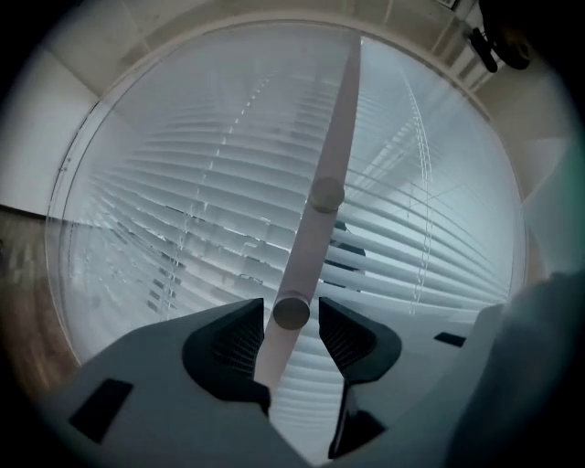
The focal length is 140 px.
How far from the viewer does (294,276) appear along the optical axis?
0.113 m

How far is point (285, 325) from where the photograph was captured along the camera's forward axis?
108 mm

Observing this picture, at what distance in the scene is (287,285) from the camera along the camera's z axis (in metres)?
0.115

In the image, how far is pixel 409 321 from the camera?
0.132 meters

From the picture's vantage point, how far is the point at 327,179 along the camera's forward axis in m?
0.122

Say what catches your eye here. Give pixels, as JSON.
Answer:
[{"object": "thin white tilt wand", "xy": [315, 228]}]

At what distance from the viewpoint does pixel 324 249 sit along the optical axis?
12.1cm

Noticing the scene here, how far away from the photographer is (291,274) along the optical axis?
0.370 ft
